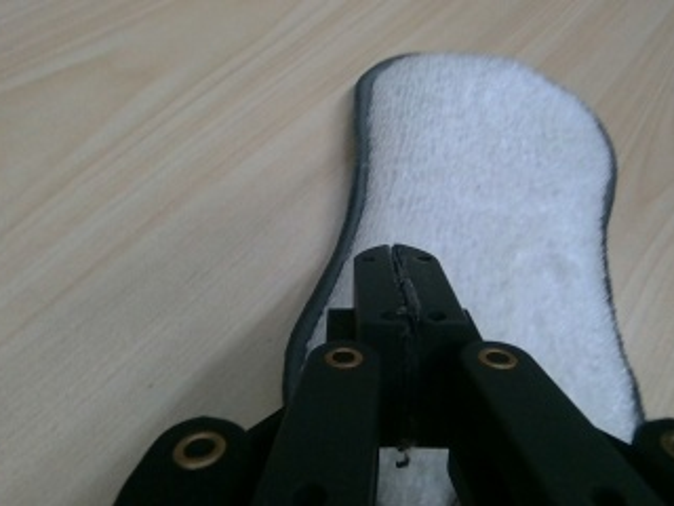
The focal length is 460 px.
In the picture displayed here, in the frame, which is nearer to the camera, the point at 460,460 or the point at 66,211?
the point at 460,460

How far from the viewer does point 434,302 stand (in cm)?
8.5

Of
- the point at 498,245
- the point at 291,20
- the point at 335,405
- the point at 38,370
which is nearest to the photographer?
the point at 335,405

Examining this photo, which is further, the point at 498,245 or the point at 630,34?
the point at 630,34

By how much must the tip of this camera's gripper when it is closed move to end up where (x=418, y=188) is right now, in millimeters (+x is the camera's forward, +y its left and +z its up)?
(40, -13, 28)

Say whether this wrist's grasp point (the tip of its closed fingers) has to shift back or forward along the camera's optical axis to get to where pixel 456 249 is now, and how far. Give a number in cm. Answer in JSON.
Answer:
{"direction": "forward", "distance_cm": 2.7}

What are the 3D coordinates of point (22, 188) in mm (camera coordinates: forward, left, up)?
(142, 97, 20)

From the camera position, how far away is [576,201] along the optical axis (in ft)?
0.526

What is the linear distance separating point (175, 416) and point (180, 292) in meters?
0.035

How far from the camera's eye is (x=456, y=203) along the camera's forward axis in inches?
5.96

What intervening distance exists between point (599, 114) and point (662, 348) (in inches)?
4.01

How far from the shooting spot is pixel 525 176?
6.38 inches

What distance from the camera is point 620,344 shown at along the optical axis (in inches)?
5.42

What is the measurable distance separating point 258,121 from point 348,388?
0.411ft

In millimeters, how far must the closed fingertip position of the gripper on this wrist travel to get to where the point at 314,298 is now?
33

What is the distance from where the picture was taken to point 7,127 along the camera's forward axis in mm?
151

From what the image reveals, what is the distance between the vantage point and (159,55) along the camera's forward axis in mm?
172

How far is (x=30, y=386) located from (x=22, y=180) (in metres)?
0.065

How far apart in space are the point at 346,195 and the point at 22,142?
10.6 centimetres

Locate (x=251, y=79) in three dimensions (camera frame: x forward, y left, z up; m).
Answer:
(0.174, 0.032, 0.066)

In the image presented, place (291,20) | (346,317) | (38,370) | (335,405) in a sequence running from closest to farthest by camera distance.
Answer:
(335,405)
(346,317)
(38,370)
(291,20)

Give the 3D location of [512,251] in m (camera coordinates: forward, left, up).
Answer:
(0.143, -0.056, 0.000)

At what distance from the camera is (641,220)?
0.171 metres

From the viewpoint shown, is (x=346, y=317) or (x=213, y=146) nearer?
(x=346, y=317)

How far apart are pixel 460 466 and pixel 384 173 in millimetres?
103

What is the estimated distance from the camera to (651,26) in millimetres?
227

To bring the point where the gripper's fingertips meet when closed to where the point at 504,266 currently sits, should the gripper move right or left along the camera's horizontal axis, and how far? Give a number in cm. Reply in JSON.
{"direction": "right", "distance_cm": 3.7}
